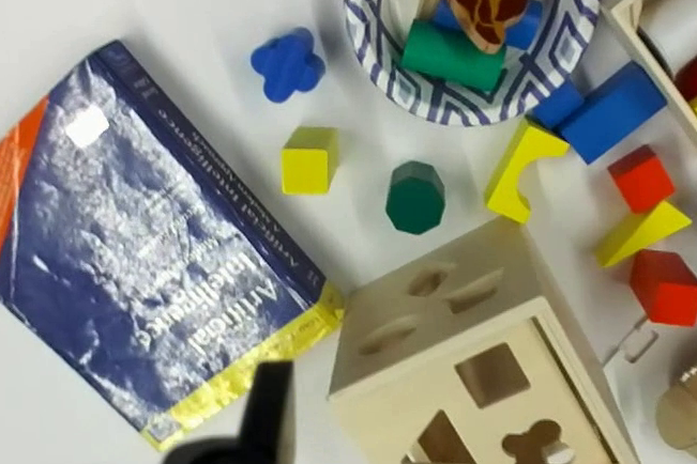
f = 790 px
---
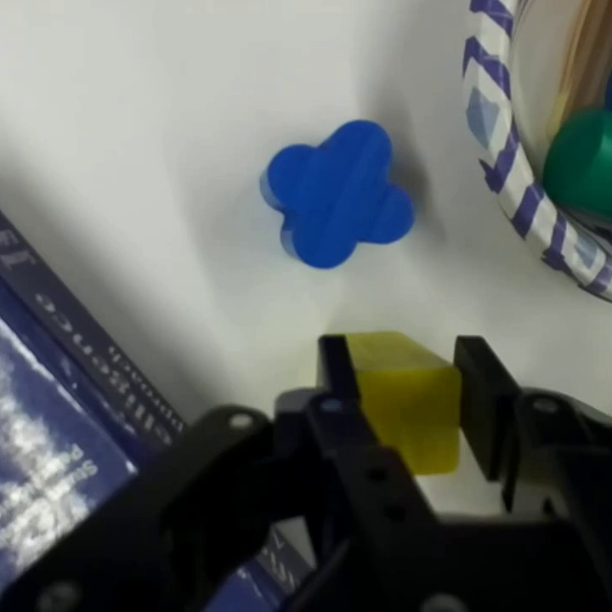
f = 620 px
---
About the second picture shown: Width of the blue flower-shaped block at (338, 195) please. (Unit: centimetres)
Around 3.4 centimeters across.
